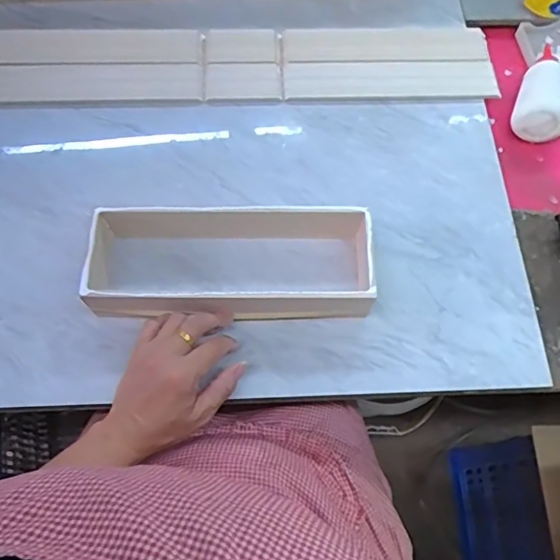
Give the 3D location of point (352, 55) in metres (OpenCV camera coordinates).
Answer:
(0.095, -0.294, 0.678)

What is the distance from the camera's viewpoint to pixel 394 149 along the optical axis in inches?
25.00

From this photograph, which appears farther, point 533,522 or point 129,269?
point 533,522

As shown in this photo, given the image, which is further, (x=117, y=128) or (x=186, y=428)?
(x=117, y=128)

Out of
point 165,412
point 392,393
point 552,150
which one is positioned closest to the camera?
point 165,412

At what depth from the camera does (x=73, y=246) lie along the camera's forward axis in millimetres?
555

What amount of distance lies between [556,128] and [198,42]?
0.463 meters

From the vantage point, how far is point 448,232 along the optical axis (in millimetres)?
588

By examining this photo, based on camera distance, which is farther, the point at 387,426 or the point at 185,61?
the point at 387,426

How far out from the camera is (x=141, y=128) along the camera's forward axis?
64.6cm

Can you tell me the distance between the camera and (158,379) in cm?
45.8

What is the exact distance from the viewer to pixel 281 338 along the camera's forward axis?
0.526 m

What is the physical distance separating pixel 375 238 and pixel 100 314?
30.3 centimetres

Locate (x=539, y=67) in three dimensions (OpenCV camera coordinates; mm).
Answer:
(333, -273, 660)

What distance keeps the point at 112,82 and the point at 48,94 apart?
0.254 ft

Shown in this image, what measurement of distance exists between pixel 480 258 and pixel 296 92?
1.012 ft

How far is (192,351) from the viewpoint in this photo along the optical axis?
463 mm

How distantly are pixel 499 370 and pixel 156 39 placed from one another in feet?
1.927

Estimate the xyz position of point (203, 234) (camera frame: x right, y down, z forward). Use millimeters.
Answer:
(-84, -50, 564)

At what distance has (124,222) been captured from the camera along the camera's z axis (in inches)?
20.94

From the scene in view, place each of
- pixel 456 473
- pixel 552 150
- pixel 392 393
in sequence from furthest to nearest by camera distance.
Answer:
pixel 456 473, pixel 552 150, pixel 392 393

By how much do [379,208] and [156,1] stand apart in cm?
41.8

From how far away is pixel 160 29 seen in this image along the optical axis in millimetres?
696
